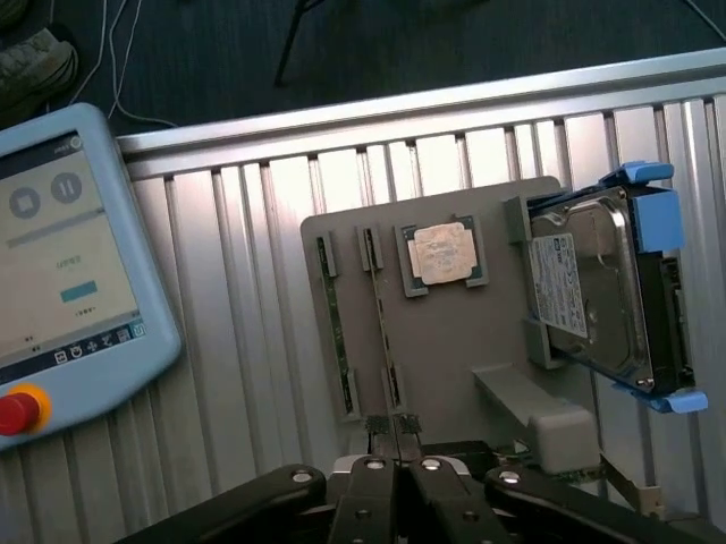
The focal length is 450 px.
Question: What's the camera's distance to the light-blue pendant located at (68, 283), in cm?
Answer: roughly 33.6 centimetres

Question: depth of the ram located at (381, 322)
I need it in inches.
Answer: roughly 13.3 inches

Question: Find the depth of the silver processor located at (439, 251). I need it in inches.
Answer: roughly 13.3 inches

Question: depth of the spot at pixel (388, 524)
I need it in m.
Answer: roughly 0.079 metres

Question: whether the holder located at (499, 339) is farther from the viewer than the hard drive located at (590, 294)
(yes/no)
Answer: yes

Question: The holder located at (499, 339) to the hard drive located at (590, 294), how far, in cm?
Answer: roughly 11.8 centimetres

